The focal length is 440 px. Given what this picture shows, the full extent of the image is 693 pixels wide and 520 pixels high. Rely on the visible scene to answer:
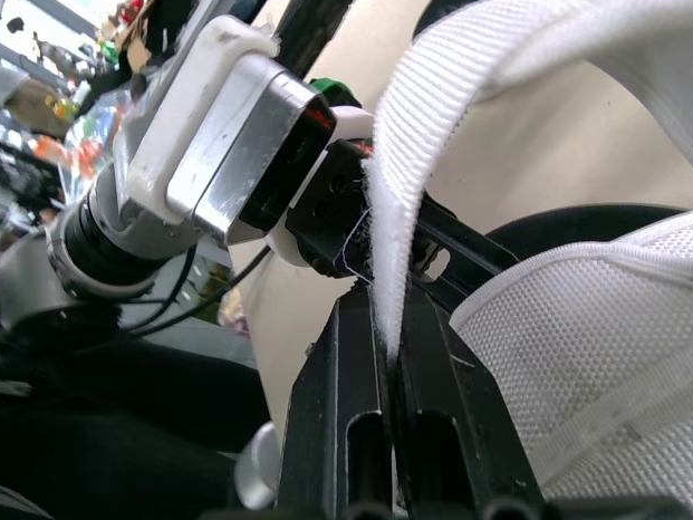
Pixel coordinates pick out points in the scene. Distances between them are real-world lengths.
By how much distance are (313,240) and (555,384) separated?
77 millimetres

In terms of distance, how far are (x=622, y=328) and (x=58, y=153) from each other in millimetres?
1373

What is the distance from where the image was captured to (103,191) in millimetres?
207

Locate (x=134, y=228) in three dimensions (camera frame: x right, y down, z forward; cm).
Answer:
(-10.0, -1.5, 20.7)

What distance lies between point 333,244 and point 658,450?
0.09 m

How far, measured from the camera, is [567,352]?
9.4 centimetres

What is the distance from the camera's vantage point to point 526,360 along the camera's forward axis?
9.9 centimetres

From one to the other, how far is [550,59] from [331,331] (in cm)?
5.3

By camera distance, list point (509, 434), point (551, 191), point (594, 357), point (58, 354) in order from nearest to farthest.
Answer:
point (509, 434) → point (594, 357) → point (551, 191) → point (58, 354)

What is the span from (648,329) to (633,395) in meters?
0.01

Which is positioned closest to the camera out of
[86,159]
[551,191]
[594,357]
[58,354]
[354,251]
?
[594,357]

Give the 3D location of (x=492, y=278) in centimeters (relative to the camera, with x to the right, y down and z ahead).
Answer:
(3.8, 0.5, 11.5)

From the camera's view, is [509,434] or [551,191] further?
[551,191]

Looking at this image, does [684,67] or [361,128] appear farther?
[361,128]

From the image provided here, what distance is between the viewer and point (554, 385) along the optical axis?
0.310ft

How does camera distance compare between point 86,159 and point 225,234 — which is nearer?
point 225,234

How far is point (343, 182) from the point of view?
13.4 cm

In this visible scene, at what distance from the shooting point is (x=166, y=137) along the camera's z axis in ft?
0.31

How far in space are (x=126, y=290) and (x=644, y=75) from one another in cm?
25.1

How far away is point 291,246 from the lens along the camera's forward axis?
151 millimetres

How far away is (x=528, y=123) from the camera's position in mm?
204

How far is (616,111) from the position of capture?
0.17 metres

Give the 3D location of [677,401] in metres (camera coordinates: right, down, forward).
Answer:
(0.060, 0.026, 0.078)
